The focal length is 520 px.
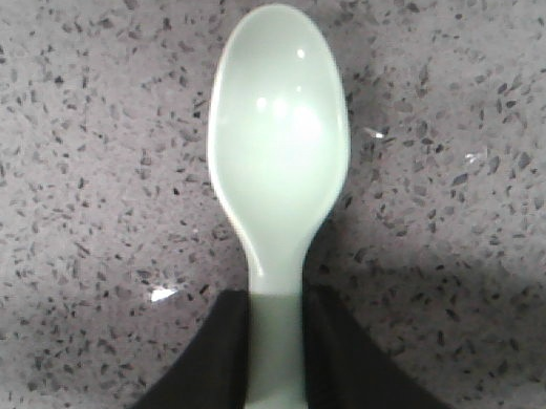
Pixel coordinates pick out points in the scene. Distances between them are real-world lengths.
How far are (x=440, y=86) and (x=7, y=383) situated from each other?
13.6 centimetres

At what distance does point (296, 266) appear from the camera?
0.385ft

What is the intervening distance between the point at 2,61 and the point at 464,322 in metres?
0.136

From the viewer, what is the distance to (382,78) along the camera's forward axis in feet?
0.434

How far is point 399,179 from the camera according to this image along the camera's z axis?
133mm

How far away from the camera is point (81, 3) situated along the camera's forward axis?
0.440ft

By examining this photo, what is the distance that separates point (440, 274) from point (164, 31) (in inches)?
3.69

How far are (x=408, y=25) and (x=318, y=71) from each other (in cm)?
3.2

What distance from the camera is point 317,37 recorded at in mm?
118

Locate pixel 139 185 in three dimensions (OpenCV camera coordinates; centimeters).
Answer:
(-3.5, -0.5, 13.5)

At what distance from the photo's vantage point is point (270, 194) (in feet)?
0.388

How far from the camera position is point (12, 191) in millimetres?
136

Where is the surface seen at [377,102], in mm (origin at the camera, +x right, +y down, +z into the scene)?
(27, -26, 133)

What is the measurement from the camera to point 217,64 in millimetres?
130

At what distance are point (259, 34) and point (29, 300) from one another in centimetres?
9.0

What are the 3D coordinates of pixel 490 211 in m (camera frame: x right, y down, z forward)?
(0.055, 0.002, 0.133)

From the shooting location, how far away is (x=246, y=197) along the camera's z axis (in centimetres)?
11.9

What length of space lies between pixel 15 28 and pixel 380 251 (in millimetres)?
111

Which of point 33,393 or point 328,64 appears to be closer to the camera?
point 328,64
